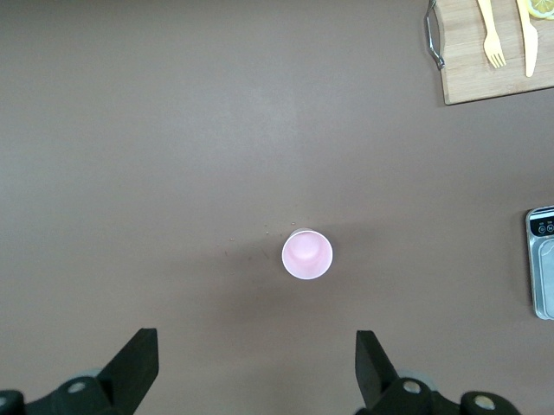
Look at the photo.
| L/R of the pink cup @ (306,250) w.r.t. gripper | right |
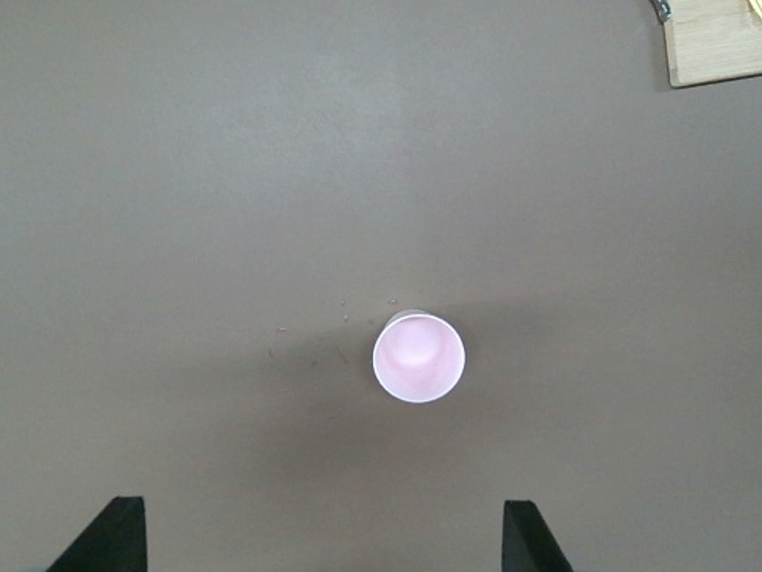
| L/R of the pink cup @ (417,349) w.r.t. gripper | right |
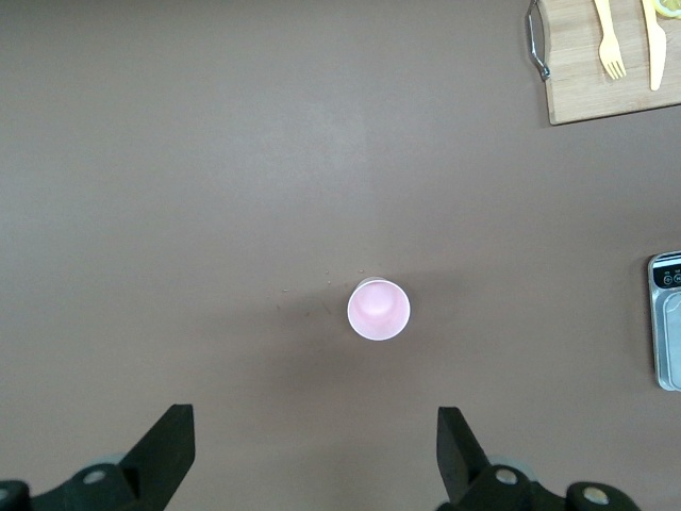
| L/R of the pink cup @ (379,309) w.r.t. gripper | right |
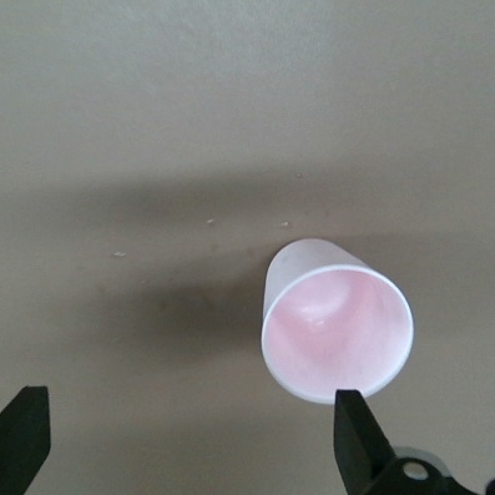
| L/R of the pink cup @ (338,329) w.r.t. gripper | right |
